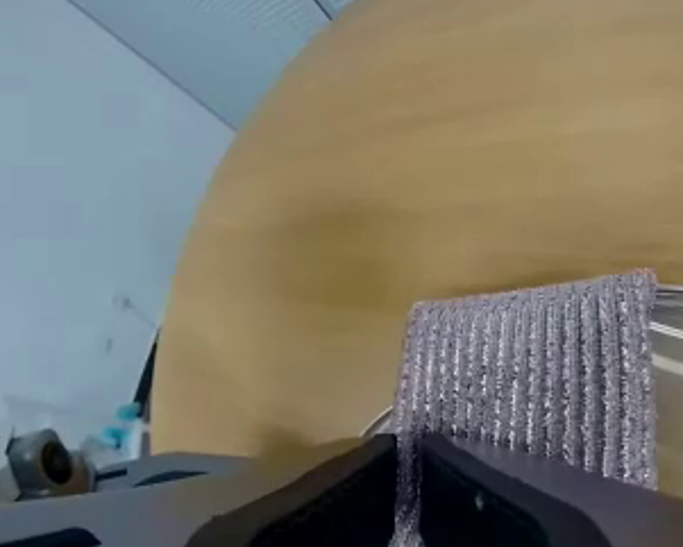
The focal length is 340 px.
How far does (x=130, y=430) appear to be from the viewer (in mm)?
1037

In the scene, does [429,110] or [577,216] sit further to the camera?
[429,110]

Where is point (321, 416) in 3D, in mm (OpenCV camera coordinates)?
(-13, 81, 187)

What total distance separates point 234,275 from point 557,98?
28.1cm

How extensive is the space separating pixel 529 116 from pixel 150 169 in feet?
5.750

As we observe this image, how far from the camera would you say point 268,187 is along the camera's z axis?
32.8 centimetres

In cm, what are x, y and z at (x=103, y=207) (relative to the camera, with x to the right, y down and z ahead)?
(-111.7, -29.7, 147.0)

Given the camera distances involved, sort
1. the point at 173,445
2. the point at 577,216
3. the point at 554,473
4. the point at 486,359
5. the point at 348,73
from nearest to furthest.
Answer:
the point at 554,473 → the point at 486,359 → the point at 577,216 → the point at 173,445 → the point at 348,73

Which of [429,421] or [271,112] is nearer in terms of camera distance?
[429,421]

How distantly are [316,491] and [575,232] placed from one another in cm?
14.4

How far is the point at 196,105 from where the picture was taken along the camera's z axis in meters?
1.542

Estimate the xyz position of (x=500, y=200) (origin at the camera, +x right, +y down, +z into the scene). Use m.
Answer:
(0.082, -0.038, 0.163)

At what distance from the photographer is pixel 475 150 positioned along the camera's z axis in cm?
18.5

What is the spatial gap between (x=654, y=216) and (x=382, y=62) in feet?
0.906

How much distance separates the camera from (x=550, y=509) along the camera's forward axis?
0.185ft

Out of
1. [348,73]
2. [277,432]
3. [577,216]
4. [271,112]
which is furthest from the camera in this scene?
[271,112]

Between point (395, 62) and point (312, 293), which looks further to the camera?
point (395, 62)

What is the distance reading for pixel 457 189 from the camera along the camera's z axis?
18.4cm

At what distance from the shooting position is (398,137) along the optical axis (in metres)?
0.235

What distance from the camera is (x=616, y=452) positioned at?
0.261 ft

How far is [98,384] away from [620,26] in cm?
233.6

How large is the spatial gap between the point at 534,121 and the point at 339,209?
0.466 feet

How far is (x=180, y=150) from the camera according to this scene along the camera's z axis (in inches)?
62.48
